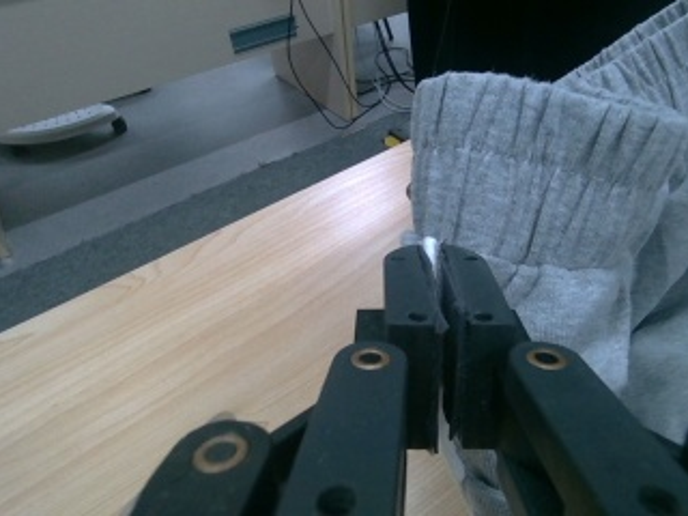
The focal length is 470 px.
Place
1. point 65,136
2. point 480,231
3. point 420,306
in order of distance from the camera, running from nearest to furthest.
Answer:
1. point 420,306
2. point 480,231
3. point 65,136

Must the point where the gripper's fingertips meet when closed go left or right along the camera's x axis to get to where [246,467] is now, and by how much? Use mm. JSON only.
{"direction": "left", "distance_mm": 31}

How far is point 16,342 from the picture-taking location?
13.92 inches

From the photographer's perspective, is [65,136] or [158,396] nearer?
[158,396]

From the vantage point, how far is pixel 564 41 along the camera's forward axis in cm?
122.8

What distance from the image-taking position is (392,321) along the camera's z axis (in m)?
0.079

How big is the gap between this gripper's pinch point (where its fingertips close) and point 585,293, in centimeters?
6.2

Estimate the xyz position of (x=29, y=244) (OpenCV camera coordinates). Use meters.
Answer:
(-0.887, -0.040, 1.394)

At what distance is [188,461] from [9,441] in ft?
1.035

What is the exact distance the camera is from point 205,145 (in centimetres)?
170.0

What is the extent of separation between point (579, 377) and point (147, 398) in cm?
30.2

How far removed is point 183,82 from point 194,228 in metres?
1.007

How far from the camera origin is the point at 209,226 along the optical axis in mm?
1365

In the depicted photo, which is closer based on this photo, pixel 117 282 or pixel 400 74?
pixel 117 282

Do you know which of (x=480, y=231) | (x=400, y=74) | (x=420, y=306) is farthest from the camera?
(x=400, y=74)

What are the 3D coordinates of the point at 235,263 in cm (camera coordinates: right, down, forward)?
(-8.8, 0.4, 39.1)

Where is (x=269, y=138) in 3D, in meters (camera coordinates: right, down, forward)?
(-0.260, -0.426, 1.692)

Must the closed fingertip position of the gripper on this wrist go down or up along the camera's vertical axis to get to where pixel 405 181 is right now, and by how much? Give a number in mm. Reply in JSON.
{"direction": "up", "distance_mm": 81}

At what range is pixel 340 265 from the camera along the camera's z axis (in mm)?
377

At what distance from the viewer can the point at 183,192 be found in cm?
150.7

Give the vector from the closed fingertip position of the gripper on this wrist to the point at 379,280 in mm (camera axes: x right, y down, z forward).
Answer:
(9, 10, 250)

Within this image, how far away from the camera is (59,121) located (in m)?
1.667

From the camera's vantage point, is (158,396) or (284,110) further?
(284,110)

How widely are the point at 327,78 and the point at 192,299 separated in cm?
151.5

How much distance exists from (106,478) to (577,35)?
1.384 m

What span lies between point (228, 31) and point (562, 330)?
143.9 cm

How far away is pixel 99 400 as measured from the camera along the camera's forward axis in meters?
0.311
